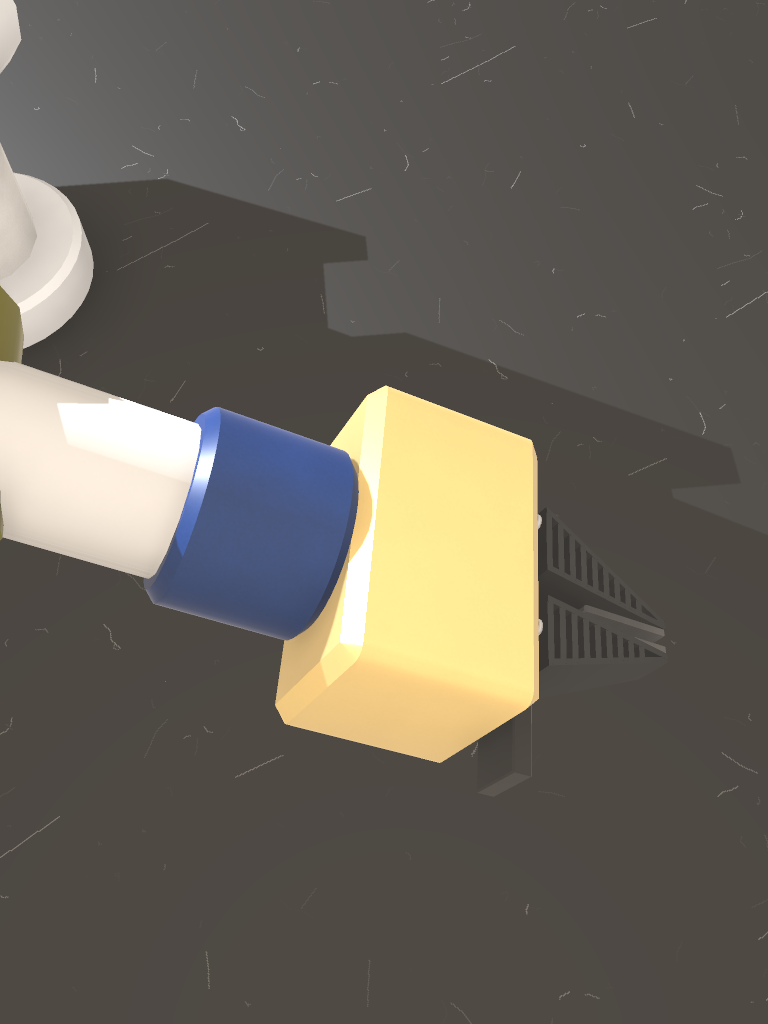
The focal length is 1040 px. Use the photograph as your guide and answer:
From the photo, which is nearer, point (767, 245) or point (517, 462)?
point (517, 462)

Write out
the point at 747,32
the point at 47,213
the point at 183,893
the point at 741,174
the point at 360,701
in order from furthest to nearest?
the point at 747,32 > the point at 741,174 > the point at 47,213 > the point at 183,893 > the point at 360,701

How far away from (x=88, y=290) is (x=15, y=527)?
0.416 meters

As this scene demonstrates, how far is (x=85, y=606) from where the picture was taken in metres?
0.538

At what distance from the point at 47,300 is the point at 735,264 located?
1.355 ft

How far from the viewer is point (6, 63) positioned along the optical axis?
53.5 centimetres

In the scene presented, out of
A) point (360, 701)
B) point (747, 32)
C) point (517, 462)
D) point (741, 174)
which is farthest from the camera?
point (747, 32)

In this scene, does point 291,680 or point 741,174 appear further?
point 741,174

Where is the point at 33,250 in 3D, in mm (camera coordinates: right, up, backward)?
(-204, 153, -606)

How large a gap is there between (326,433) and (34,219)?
0.723 feet

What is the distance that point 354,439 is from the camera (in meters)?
0.289

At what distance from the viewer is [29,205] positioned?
62.3 centimetres

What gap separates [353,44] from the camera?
74.0cm

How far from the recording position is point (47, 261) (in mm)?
602

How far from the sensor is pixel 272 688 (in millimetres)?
516

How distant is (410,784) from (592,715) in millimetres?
95

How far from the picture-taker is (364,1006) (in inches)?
17.64

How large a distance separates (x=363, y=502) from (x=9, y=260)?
0.408 m

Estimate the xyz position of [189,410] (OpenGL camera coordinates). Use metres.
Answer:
(-0.111, 0.058, -0.594)

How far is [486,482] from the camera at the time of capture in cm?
28.8

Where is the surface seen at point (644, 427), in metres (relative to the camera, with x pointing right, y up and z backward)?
(0.147, 0.048, -0.585)

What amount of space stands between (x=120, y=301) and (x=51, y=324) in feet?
0.147

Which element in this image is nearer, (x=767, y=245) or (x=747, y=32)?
(x=767, y=245)
